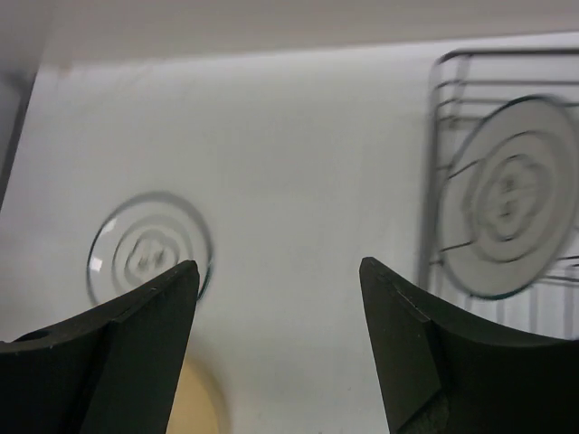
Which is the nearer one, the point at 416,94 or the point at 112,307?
the point at 112,307

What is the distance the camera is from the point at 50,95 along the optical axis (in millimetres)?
579

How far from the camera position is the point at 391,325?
0.103m

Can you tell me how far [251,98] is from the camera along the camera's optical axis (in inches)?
19.51

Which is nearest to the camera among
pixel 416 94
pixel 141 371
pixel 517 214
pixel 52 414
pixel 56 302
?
pixel 52 414

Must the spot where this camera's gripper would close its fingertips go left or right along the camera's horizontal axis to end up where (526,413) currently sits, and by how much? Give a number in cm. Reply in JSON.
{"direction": "right", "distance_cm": 3.8}

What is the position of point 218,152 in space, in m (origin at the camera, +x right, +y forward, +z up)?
(-0.099, 0.488, 0.092)

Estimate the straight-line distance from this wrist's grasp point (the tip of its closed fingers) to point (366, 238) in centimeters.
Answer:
28.6

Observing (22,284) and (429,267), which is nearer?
(429,267)

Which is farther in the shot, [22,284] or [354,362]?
[22,284]

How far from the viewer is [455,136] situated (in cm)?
42.3

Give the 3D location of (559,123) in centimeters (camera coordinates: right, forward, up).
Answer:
(30.4, 40.0, 10.9)

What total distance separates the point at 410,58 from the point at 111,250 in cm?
47.1

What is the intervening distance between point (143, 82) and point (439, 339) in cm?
58.5

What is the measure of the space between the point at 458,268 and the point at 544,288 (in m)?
0.085

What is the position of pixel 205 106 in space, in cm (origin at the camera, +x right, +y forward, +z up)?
(-12.2, 50.9, 16.2)

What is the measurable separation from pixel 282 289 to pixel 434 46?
36.3 centimetres

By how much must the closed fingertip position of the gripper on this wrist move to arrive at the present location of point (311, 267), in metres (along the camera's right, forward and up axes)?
(0.029, 0.277, -0.037)

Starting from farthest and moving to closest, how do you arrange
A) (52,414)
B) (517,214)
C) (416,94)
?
(416,94) > (517,214) > (52,414)

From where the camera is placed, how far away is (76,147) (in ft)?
1.782

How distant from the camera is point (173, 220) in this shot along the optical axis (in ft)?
1.560

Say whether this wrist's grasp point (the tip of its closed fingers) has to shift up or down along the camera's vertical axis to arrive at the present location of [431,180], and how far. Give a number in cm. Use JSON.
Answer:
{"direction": "up", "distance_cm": 6.5}

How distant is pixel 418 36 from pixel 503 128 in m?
0.163

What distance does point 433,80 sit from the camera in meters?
0.444

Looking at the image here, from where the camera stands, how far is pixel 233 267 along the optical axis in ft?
1.467

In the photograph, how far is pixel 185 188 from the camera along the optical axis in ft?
1.594

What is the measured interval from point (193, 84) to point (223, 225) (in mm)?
222
